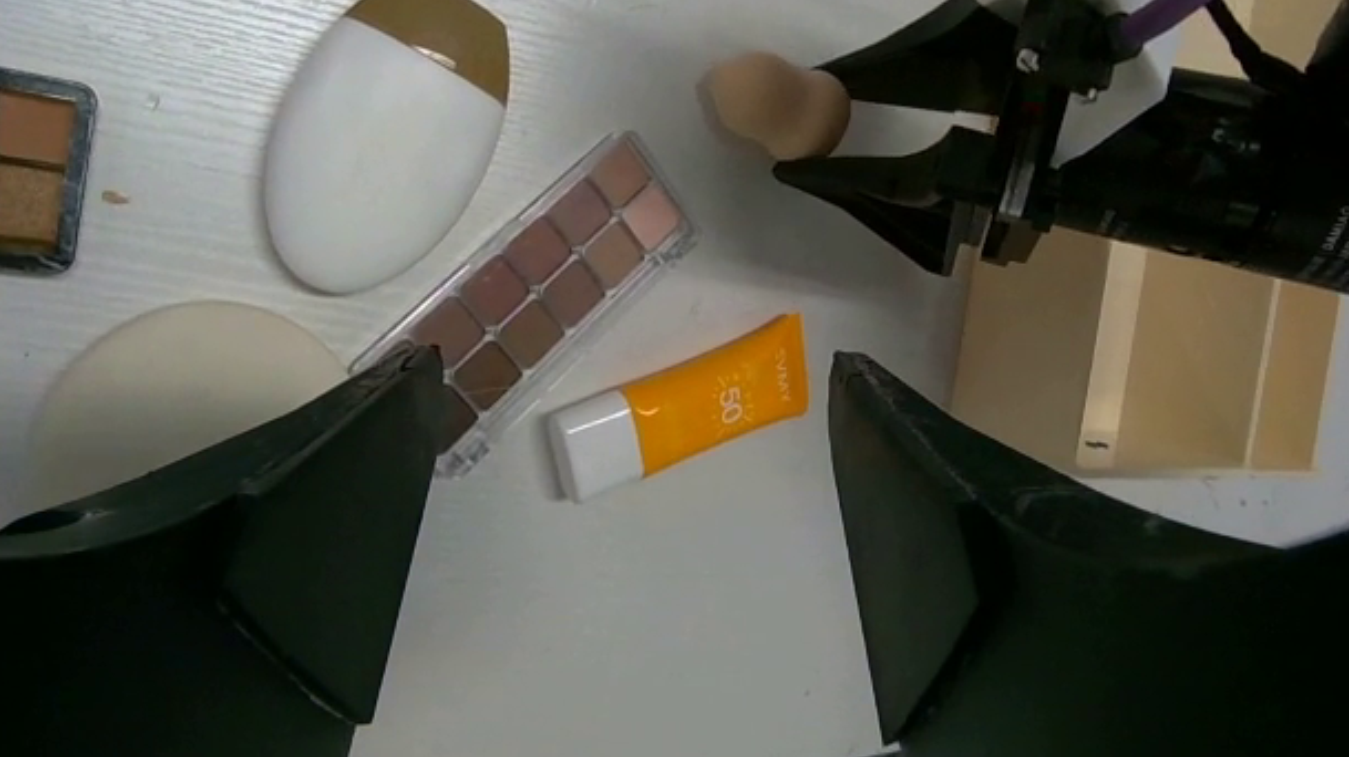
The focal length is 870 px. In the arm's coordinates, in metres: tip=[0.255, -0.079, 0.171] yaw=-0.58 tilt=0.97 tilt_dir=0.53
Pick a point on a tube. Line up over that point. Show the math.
Tube: pixel (681, 421)
Spot straight below the gripper: (386, 300)
Gap right in the picture ≈ 0.103 m
Gap up in the picture ≈ -0.049 m
Picture right, in the arm's axes = (cos(yaw), sin(yaw)) = (cos(-0.58), sin(-0.58)) = (0.836, -0.548)
Picture up, in the arm's axes = (-sin(yaw), cos(yaw)) = (0.548, 0.836)
Move = gap right × picture right + gap up × picture up = 0.103 × (0.836, -0.548) + (-0.049) × (0.548, 0.836) = (0.059, -0.097) m
Goal = tip + move = (0.255, -0.079) + (0.059, -0.097) = (0.314, -0.176) m
Length of the move = √(0.059² + (-0.097)²) = 0.114 m
Lined up before the move (within 0.02 m)? 0.114 ≥ 0.02, so no
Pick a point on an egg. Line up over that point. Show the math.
Egg: pixel (382, 151)
Spot straight below the gripper: (386, 300)
Gap right in the picture ≈ -0.006 m
Gap up in the picture ≈ 0.046 m
Picture right, in the arm's axes = (cos(yaw), sin(yaw)) = (cos(-0.58), sin(-0.58)) = (0.836, -0.548)
Picture up, in the arm's axes = (-sin(yaw), cos(yaw)) = (0.548, 0.836)
Move = gap right × picture right + gap up × picture up = -0.006 × (0.836, -0.548) + 0.046 × (0.548, 0.836) = (0.020, 0.042) m
Goal = tip + move = (0.255, -0.079) + (0.020, 0.042) = (0.275, -0.037) m
Length of the move = √(0.020² + 0.042²) = 0.047 m
Lined up before the move (within 0.02 m)? 0.047 ≥ 0.02, so no
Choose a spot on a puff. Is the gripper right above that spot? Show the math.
Puff: pixel (160, 395)
Spot straight below the gripper: (386, 300)
Gap right in the picture ≈ -0.065 m
Gap up in the picture ≈ -0.025 m
Picture right, in the arm's axes = (cos(yaw), sin(yaw)) = (cos(-0.58), sin(-0.58)) = (0.836, -0.548)
Picture up, in the arm's axes = (-sin(yaw), cos(yaw)) = (0.548, 0.836)
Move = gap right × picture right + gap up × picture up = -0.065 × (0.836, -0.548) + (-0.025) × (0.548, 0.836) = (-0.068, 0.015) m
Goal = tip + move = (0.255, -0.079) + (-0.068, 0.015) = (0.187, -0.064) m
Length of the move = √((-0.068)² + 0.015²) = 0.070 m
Lined up (within 0.02 m)? 0.070 ≥ 0.02, so no
